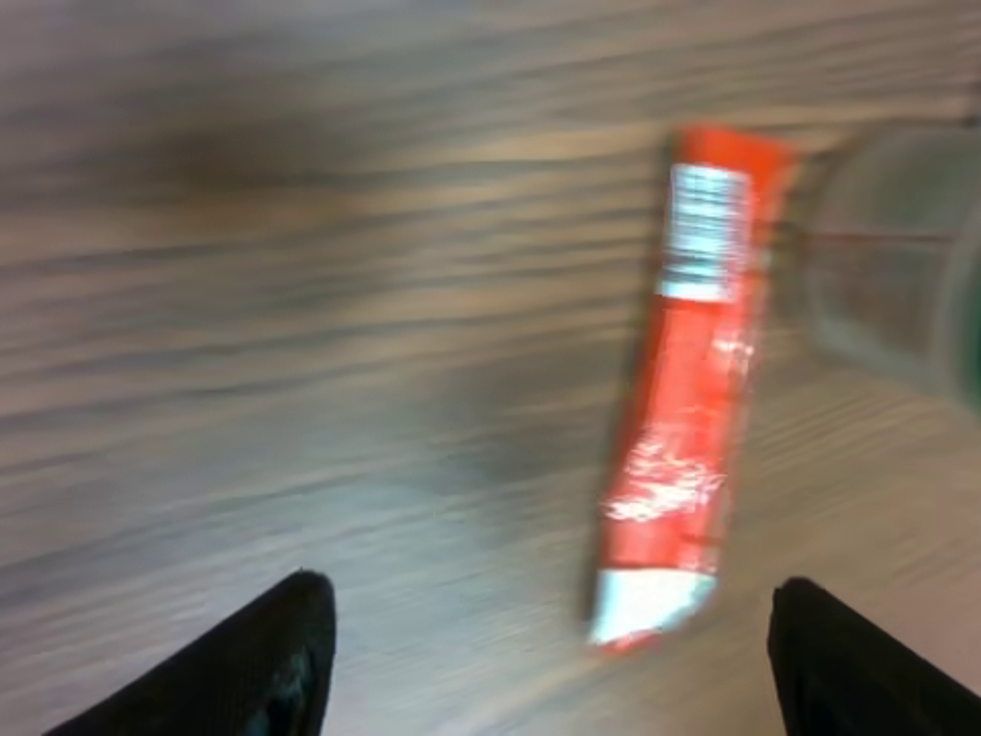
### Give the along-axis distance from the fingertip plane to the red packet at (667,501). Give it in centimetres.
8.6 centimetres

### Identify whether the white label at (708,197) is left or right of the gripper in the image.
right

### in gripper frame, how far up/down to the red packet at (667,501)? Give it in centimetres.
4.4 centimetres down

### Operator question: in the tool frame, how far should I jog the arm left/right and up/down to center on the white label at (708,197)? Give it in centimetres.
3.8 centimetres to the right and 4.0 centimetres up

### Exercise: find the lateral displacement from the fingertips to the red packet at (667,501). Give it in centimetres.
3.1 centimetres to the right

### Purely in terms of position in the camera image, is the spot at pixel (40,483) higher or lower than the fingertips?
higher

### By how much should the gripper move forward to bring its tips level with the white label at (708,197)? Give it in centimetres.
10.2 centimetres

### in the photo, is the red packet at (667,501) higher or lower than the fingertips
higher

